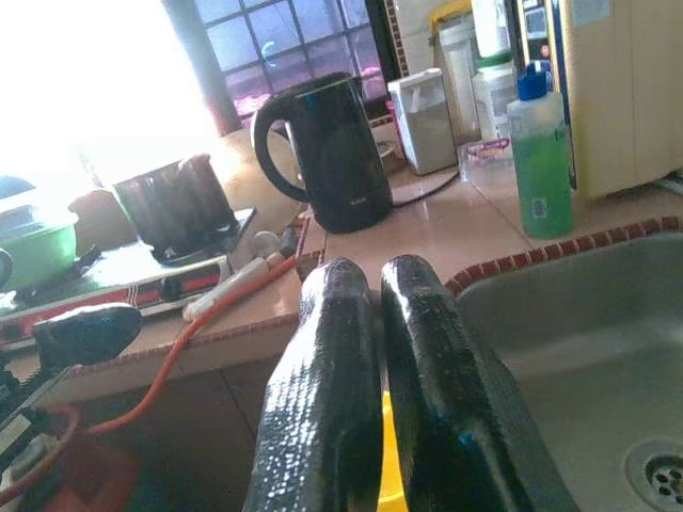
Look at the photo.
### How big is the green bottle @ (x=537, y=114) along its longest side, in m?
0.201

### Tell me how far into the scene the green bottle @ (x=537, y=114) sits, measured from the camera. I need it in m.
0.471

